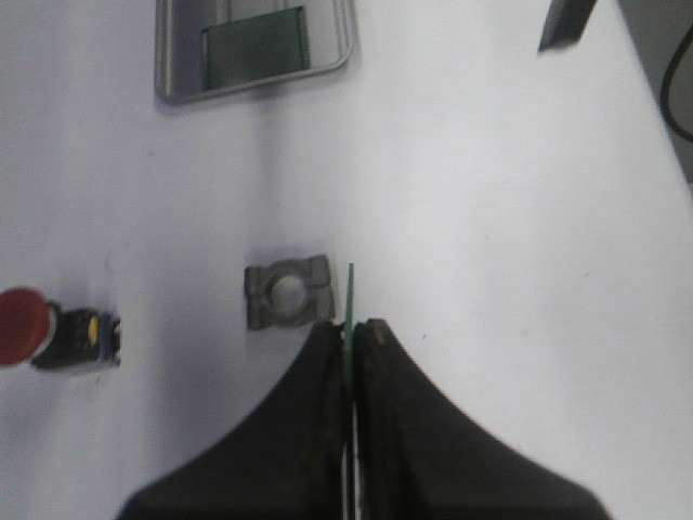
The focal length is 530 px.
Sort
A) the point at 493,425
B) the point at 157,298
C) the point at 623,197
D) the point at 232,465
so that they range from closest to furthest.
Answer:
the point at 232,465 → the point at 493,425 → the point at 623,197 → the point at 157,298

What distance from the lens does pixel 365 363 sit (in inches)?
3.92

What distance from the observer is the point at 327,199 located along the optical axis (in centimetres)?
34.7

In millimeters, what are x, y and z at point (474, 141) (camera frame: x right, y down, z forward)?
(82, -61, 344)

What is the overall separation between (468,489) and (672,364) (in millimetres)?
283

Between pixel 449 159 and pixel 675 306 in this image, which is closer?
pixel 675 306

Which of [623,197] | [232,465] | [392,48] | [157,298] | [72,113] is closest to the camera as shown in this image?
[232,465]

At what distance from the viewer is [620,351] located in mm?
289

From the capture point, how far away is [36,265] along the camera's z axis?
0.36 metres

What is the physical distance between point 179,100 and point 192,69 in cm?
2.9

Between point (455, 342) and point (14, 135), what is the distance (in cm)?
35.6

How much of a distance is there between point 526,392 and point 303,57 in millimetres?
266

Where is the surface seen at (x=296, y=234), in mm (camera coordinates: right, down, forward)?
(-33, -1, 343)

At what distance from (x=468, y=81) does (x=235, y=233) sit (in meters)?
0.19

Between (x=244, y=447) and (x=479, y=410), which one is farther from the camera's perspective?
(x=479, y=410)

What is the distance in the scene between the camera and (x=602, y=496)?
0.882 ft

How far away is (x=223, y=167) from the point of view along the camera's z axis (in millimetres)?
368

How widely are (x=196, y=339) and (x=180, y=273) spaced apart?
4.6cm

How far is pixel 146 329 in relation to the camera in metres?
0.34

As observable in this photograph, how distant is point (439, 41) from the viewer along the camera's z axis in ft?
1.23

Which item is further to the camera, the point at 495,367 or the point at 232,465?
the point at 495,367

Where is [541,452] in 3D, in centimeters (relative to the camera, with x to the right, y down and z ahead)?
(10.2, 11.3, 28.0)

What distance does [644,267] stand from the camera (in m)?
0.30
